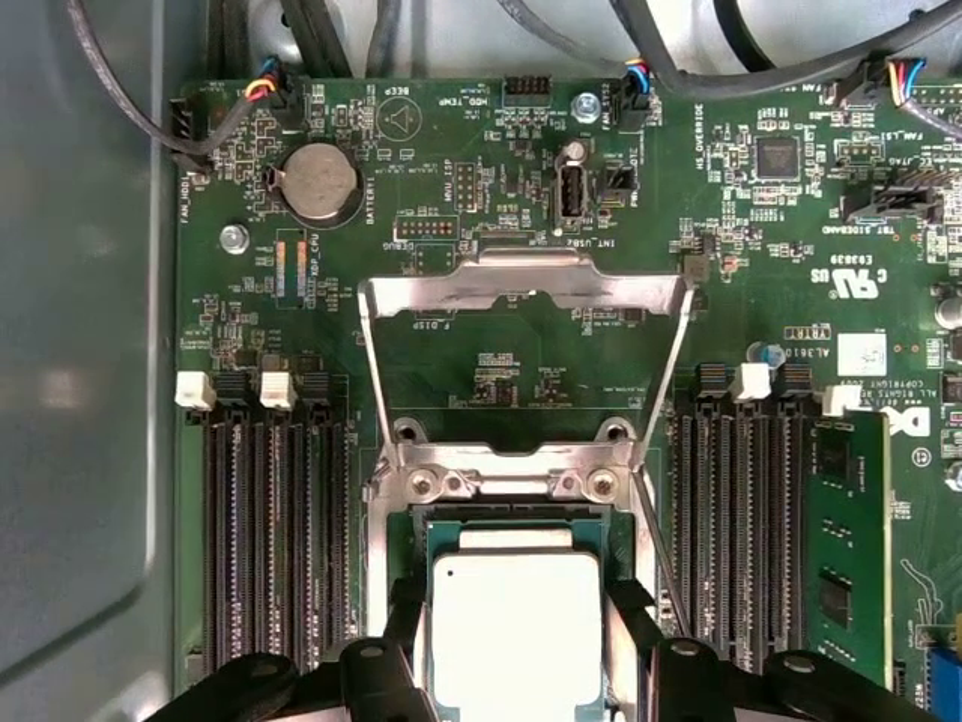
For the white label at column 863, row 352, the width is 1.3 cm.
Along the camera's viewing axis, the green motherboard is 16.0 cm out.
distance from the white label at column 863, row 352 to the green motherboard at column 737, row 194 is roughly 5.4 cm
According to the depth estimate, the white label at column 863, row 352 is 15.9 cm from the camera.
